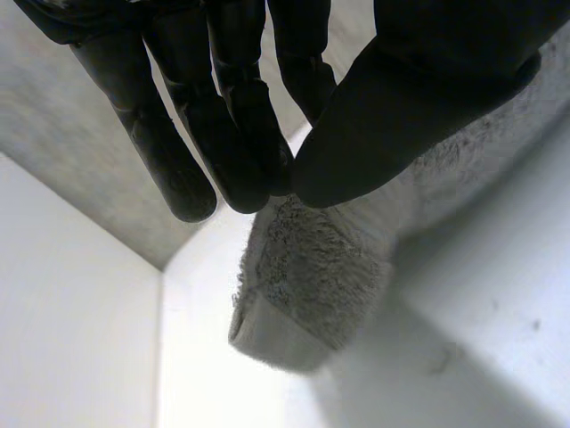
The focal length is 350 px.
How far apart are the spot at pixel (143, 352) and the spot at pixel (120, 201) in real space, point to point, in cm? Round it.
31 cm
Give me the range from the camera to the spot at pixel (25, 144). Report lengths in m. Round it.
0.59 m
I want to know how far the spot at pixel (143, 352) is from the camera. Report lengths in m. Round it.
0.47 m
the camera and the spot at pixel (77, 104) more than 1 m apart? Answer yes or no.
no
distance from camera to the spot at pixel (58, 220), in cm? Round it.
57 cm
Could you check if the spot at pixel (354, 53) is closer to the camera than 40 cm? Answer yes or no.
no
